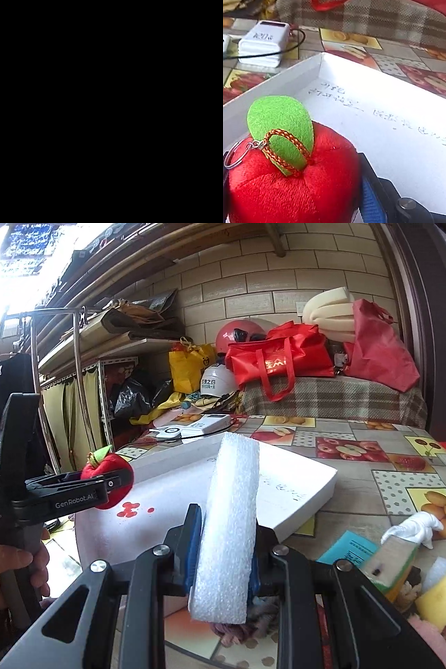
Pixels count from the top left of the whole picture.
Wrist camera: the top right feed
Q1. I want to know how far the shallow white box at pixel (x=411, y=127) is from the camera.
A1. about 29.9 cm

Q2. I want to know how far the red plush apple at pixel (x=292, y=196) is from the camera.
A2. about 8.3 cm

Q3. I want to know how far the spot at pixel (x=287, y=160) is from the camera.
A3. about 8.9 cm

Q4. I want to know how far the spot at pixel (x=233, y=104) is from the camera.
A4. about 19.3 cm

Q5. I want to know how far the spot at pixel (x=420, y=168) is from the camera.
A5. about 23.7 cm

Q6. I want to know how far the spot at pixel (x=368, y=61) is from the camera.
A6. about 47.2 cm

